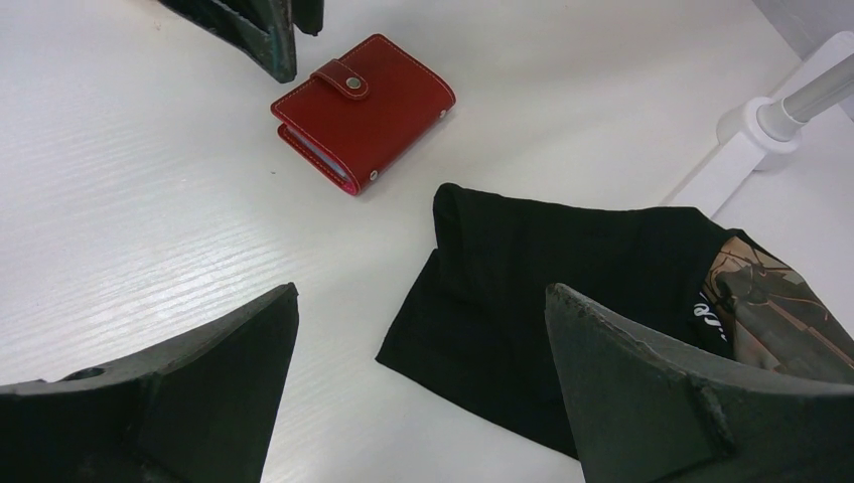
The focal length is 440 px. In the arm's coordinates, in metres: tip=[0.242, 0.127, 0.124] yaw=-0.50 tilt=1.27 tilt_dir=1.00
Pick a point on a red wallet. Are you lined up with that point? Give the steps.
Red wallet: at (372, 100)
Going straight down, the gripper lands at: (376, 341)
Error right in the picture ~ -0.012 m
Error up in the picture ~ 0.154 m
Picture right, in the arm's axes = (cos(yaw), sin(yaw)) = (cos(-0.50), sin(-0.50)) = (0.878, -0.479)
Picture up, in the arm's axes = (-sin(yaw), cos(yaw)) = (0.479, 0.878)
Move = error right * picture right + error up * picture up = -0.012 * (0.878, -0.479) + 0.154 * (0.479, 0.878) = (0.063, 0.141) m
New position = tip + move = (0.242, 0.127) + (0.063, 0.141) = (0.305, 0.268) m
Length of the move = sqrt(0.063**2 + 0.141**2) = 0.154 m
Lined up (within 0.02 m)? 0.154 >= 0.02, so no
